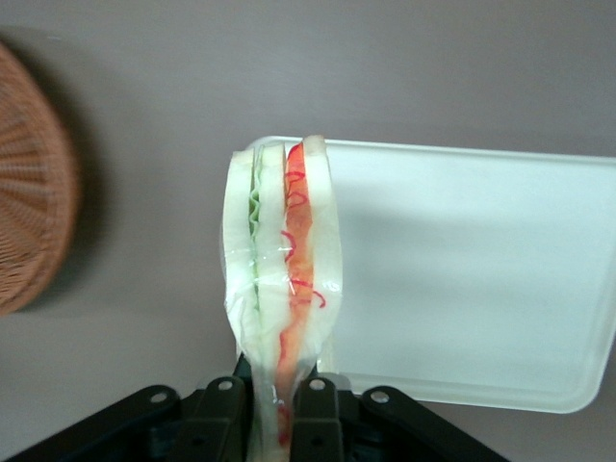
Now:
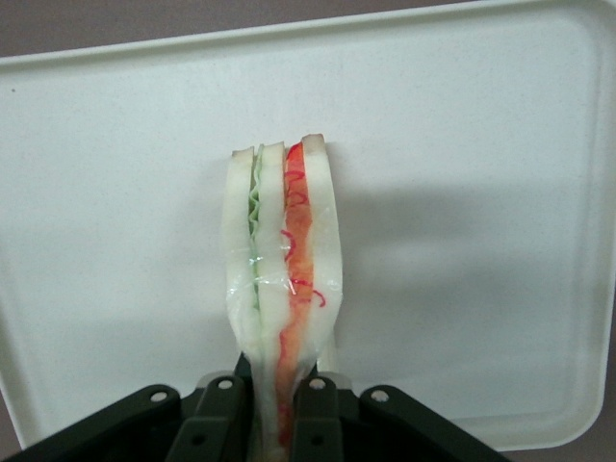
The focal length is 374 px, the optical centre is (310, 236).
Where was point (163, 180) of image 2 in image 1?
[368, 213]
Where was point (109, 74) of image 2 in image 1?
[355, 151]
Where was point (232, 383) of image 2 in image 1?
on the gripper
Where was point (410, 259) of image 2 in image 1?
[500, 284]
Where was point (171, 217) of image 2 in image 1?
[367, 235]
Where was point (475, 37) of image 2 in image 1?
[566, 168]
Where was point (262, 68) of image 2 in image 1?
[442, 164]
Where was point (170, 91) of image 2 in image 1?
[387, 166]
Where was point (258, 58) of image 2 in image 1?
[442, 158]
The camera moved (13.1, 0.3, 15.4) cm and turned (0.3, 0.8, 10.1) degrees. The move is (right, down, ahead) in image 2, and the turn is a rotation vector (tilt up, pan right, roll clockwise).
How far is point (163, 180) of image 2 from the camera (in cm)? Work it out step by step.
Same point in image 1: (368, 213)
Lens distortion: small
With the camera's turn undone = (368, 213) rotated by (-0.3, -0.8, -10.1) degrees = (358, 206)
Disparity in x = 358 − 163 = 195 px
Pixels from centre = 358 − 310 = 48 px
Depth = (focal length × move right − pixels from centre × move ahead) / disparity = (374 × 13.1 − 48 × 15.4) / 195 = (4899.4 − 739.2) / 195 = 4160.2 / 195 = 21.3 cm
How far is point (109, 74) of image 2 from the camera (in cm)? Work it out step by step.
Same point in image 1: (355, 151)
Lens distortion: small
With the camera's turn undone = (355, 151) rotated by (-0.3, -0.8, -10.1) degrees = (334, 147)
Disparity in x = 334 − 109 = 225 px
Pixels from centre = 334 − 310 = 24 px
Depth = (focal length × move right − pixels from centre × move ahead) / disparity = (374 × 13.1 − 24 × 15.4) / 225 = (4899.4 − 369.6) / 225 = 4529.8 / 225 = 20.1 cm
